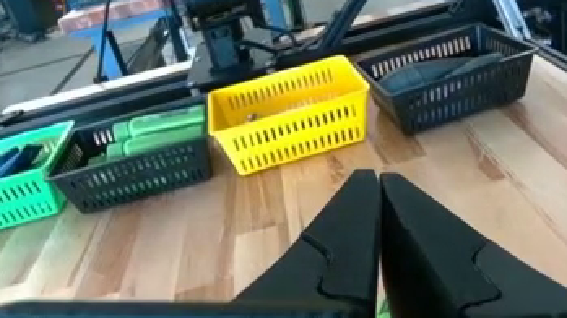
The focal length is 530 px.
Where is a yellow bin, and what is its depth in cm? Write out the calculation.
Location: (286, 116)
Edge pixels: (214, 137), (367, 92)
Apparent span = √((367 - 214)² + (137 - 92)²) = 159 px
True span ≈ 14.5 cm
Distance from the camera = focal length × true span / apparent span = 530 × 14.5 / 159 = 48.3 cm
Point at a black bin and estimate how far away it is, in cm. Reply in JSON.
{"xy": [452, 98], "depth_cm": 50.3}
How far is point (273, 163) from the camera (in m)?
0.51
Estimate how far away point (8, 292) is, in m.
0.42
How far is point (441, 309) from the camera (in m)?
0.07
